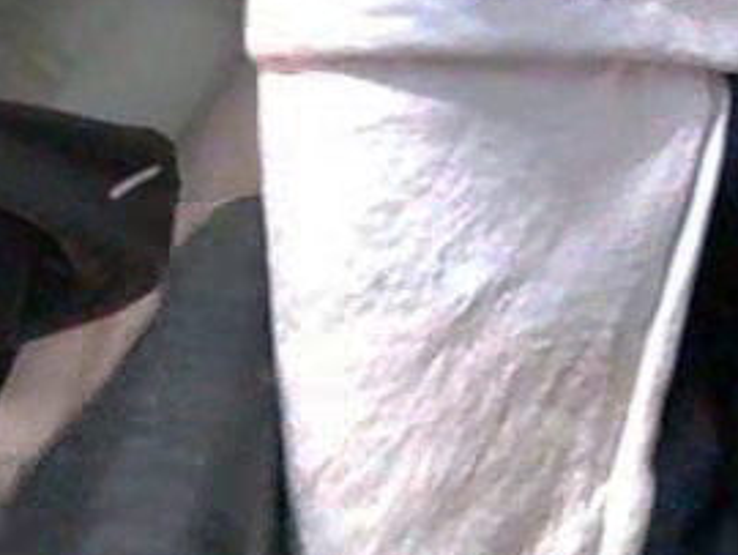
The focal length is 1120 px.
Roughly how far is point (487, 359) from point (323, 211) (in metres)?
0.01

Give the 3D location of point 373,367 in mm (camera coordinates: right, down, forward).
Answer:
(0, 5, 65)

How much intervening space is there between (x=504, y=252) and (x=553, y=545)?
19mm

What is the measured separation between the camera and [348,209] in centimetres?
6.4

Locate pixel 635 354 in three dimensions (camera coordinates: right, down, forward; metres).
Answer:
(0.017, 0.005, 0.071)

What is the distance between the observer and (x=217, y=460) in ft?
0.20

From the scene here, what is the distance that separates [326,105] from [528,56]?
1.2 centimetres

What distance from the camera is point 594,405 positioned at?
70 mm

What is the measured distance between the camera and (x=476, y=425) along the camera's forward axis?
2.64 inches

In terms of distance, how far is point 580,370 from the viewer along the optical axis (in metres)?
0.07

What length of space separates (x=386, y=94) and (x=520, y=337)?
0.66 inches

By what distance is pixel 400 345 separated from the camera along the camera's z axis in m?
0.07

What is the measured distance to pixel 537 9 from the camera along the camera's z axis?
0.207 feet

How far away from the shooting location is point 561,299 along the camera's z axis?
0.07m

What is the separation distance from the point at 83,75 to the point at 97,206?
26.6 cm

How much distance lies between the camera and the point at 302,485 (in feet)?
0.22

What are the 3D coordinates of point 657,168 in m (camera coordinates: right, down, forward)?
(0.018, -0.007, 0.069)
